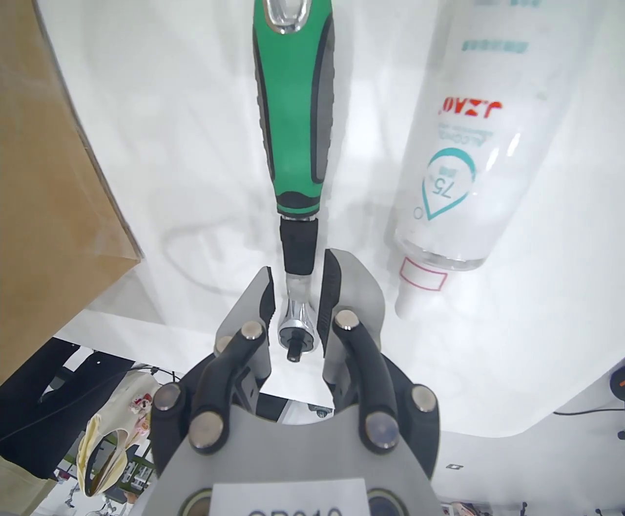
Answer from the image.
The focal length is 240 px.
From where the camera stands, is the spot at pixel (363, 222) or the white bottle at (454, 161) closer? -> The white bottle at (454, 161)
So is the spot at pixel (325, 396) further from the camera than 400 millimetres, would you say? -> Nope
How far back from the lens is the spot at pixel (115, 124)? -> 128 millimetres
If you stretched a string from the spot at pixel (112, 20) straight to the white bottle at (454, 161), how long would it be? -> 161 millimetres
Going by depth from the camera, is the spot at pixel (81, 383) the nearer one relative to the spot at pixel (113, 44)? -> Nope
